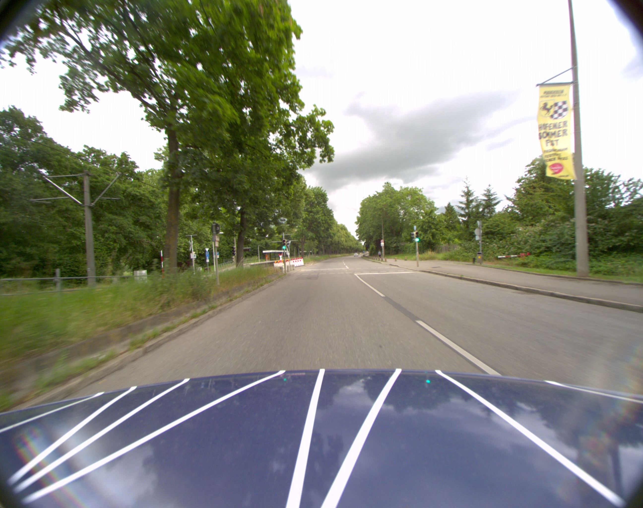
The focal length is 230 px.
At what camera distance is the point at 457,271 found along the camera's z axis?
15551mm

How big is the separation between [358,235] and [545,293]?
6546cm

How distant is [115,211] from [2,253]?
1333cm

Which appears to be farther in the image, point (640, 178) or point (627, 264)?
point (640, 178)

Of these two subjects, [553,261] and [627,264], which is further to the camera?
[553,261]

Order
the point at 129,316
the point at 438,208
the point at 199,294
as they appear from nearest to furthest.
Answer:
the point at 129,316, the point at 199,294, the point at 438,208

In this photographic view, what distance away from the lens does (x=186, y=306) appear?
5728 millimetres

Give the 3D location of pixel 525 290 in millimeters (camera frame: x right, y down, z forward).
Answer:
(7524, 1251, 8364)

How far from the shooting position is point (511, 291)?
337 inches

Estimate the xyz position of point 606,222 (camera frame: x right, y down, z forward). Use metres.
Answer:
(19.55, -2.35, 15.58)

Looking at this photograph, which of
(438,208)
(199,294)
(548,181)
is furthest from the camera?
(438,208)

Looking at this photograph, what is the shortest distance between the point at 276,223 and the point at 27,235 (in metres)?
19.9

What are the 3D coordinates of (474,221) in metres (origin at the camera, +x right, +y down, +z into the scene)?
(17.50, -4.03, 25.96)

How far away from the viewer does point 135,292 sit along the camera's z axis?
5145mm

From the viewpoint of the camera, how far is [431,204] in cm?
4726

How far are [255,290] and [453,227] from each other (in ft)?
200

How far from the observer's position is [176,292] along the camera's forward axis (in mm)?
5592

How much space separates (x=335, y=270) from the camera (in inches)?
933

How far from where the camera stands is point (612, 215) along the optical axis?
15.7 metres

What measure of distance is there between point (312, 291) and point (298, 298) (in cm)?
150

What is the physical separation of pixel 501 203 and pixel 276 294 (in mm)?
26428

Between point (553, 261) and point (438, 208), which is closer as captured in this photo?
point (553, 261)

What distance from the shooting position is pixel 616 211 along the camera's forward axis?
48.8 ft
